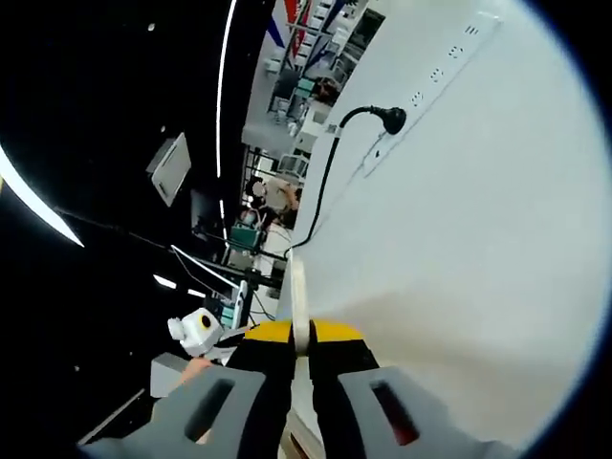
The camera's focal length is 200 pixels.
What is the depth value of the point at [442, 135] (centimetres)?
14.7cm
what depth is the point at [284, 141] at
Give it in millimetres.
4742mm
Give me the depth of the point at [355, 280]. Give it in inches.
9.5in
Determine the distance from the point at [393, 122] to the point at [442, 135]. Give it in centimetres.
11.0cm
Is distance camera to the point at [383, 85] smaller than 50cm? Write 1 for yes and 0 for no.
1
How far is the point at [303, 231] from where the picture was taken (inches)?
24.3in
